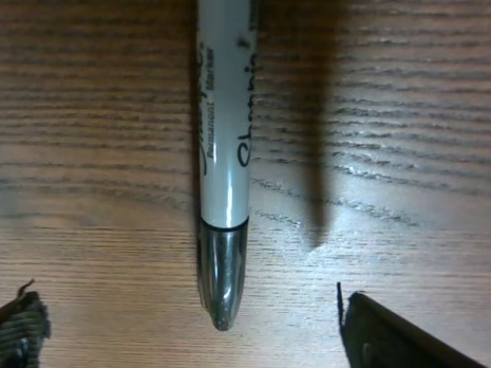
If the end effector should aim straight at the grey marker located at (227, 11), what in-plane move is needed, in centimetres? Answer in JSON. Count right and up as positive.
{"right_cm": 0.6, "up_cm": 7.4}
